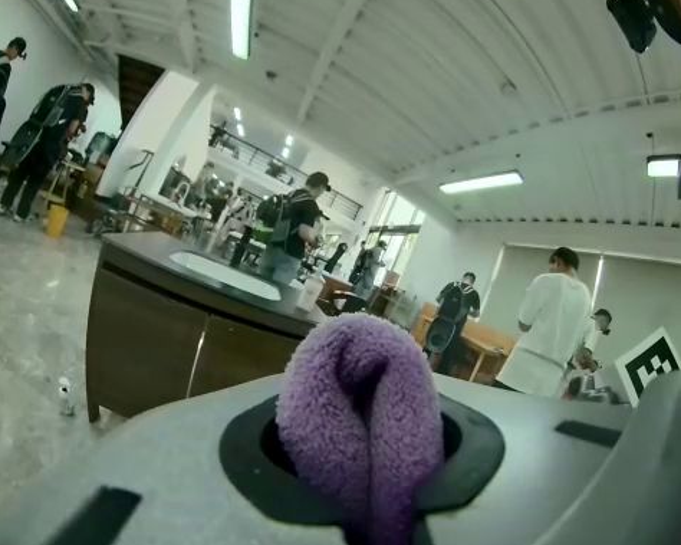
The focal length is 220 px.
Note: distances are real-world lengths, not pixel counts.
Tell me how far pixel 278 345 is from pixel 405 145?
3.182 m

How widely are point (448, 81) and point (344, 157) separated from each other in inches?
82.06

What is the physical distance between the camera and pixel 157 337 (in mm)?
569

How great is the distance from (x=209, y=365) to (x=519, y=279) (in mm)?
4338

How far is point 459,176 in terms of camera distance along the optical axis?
9.546ft

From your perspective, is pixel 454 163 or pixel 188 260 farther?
pixel 454 163

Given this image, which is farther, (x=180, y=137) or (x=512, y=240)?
(x=512, y=240)

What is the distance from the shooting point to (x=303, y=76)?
6.960 ft

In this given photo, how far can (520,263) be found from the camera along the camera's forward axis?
10.404 ft

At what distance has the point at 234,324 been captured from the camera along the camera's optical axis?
2.148 ft

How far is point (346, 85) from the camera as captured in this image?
6.747ft

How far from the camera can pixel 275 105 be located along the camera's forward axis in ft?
8.921

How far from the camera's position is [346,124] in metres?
2.852

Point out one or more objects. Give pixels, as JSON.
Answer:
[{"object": "cloth", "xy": [359, 406]}]

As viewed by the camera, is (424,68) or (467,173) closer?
(424,68)

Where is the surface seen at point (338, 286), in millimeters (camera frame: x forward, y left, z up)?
(3341, 33, -223)

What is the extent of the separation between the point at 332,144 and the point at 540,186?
10.324 ft

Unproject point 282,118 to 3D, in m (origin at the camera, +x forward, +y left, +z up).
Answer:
(2.814, 0.914, 2.333)
